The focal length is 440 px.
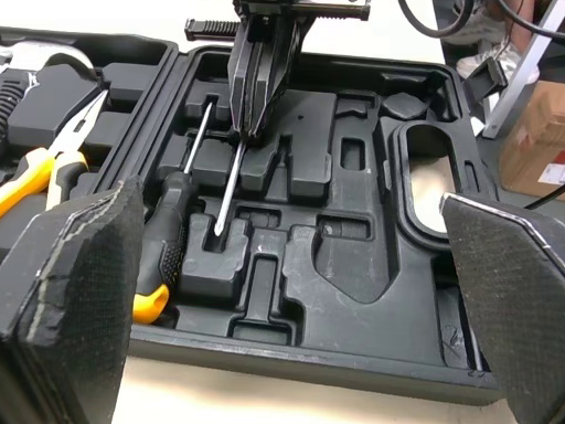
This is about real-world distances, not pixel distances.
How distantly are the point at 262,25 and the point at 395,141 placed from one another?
0.334ft

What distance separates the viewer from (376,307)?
7.47 inches

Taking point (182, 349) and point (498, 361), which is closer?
point (498, 361)

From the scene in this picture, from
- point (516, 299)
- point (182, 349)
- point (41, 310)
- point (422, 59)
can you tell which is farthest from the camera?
point (422, 59)

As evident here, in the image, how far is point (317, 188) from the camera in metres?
0.240

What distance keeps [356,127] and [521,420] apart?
0.779 feet

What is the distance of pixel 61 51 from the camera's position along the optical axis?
0.305m

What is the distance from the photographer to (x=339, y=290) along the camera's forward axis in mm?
196

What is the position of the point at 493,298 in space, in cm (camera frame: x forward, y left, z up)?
(8.3, -4.0, -1.6)

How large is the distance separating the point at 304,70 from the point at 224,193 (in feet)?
0.412

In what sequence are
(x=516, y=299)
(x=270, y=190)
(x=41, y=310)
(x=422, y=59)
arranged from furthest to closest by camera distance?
(x=422, y=59), (x=270, y=190), (x=516, y=299), (x=41, y=310)

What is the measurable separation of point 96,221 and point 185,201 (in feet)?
0.510

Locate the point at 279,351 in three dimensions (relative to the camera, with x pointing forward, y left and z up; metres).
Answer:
(0.168, 0.001, -0.054)

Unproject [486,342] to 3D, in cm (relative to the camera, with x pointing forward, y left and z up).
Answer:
(8.6, -4.0, -2.6)

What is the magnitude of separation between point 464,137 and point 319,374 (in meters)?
0.168

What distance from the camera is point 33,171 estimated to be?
0.743 ft

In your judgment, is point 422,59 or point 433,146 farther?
point 422,59

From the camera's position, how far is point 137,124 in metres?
0.256

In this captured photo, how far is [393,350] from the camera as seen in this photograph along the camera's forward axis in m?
0.176

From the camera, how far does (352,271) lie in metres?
0.215

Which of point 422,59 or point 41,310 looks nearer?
point 41,310

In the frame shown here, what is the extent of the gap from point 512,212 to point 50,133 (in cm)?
25.0

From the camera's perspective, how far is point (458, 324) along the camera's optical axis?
0.644 feet
